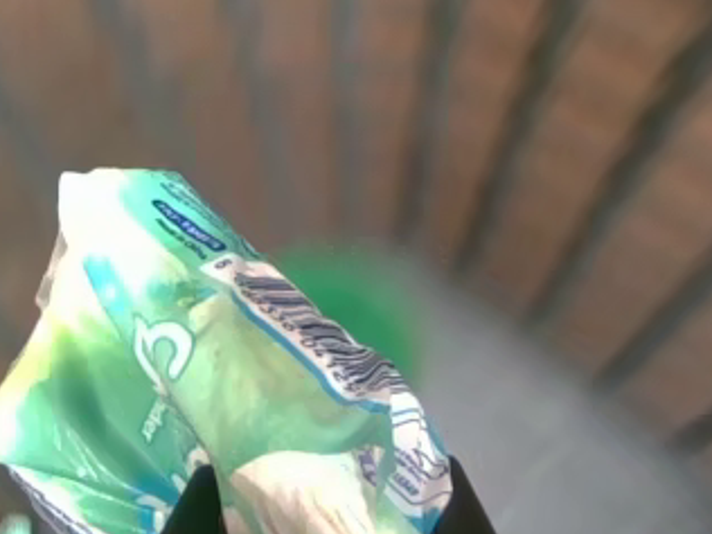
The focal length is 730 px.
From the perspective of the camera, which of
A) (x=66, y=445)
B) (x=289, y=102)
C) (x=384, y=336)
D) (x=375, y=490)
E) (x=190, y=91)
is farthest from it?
(x=384, y=336)

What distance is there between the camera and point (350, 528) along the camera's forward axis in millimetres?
73

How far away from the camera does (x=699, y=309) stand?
23.4cm

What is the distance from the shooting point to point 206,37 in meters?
0.21

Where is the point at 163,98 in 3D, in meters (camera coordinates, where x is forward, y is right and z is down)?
(0.210, -0.057, -0.050)

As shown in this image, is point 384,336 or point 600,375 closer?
point 600,375

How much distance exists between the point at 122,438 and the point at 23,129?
110 mm

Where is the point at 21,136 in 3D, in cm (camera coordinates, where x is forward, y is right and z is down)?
(18.1, -8.6, -3.3)

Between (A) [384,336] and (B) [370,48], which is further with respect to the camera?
(A) [384,336]

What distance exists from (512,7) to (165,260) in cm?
14.3

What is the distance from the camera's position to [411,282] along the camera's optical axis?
12.69 inches

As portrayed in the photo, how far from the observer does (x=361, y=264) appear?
1.068 ft

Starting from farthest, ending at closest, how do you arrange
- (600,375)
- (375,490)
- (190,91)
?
(600,375) > (190,91) > (375,490)

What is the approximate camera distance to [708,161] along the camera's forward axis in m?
0.19

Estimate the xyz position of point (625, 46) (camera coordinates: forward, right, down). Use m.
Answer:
(0.184, 0.066, -0.055)

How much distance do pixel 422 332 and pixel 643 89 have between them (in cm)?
15.3

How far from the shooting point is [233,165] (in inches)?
9.92

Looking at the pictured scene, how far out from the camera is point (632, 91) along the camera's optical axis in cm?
19.2

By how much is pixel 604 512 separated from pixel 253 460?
0.24 m

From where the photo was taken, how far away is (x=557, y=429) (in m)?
0.30

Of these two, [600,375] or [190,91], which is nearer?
[190,91]

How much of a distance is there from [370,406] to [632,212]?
166 millimetres

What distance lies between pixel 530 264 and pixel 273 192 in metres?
0.10
